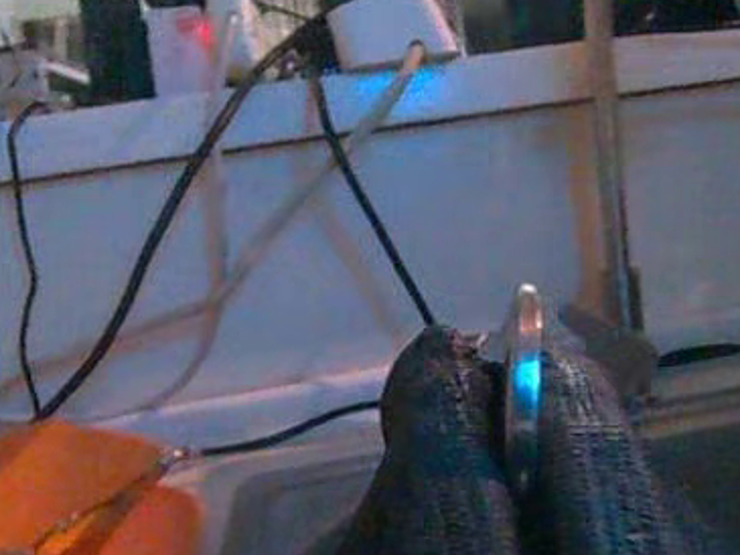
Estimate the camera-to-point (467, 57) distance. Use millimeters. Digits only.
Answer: 514
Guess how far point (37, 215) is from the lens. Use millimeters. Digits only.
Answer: 522
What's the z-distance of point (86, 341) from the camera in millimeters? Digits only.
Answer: 535
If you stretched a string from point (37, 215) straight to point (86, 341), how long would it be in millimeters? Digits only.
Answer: 84
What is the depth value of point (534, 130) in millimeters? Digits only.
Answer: 544
